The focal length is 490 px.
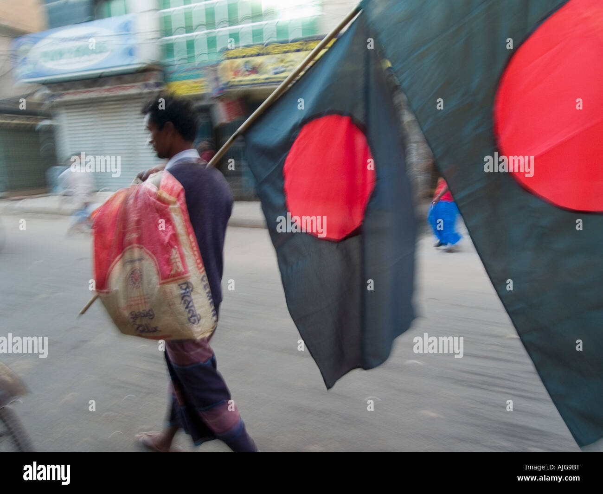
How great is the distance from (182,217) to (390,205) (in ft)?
2.72

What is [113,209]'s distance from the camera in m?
1.94

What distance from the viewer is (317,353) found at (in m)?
2.12

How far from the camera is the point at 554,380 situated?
1.58 m

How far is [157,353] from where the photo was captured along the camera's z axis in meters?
4.09

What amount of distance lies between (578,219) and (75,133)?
58.8 ft

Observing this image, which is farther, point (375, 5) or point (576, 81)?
point (375, 5)

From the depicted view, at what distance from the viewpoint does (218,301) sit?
2.29 metres

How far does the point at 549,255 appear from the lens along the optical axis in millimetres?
1545

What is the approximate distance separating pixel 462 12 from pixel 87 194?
33.9 feet

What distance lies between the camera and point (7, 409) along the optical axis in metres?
2.29

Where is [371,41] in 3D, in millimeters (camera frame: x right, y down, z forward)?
(261, -771, 1852)

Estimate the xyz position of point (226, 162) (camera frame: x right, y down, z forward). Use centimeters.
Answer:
(-219, -247, 1448)

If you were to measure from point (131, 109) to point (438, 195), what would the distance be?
11530 millimetres

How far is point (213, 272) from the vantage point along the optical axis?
2.20m

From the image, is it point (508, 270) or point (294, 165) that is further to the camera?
point (294, 165)

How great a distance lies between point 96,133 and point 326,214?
16.3 metres

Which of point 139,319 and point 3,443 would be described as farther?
point 3,443

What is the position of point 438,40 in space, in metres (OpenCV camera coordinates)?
(0.45, -0.68, 1.64)

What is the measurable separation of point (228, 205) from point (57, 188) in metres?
16.5

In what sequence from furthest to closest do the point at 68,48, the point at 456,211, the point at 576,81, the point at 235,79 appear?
the point at 68,48 > the point at 235,79 > the point at 456,211 > the point at 576,81

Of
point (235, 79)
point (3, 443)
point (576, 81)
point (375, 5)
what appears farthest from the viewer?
point (235, 79)

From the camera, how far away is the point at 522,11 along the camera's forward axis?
153 centimetres
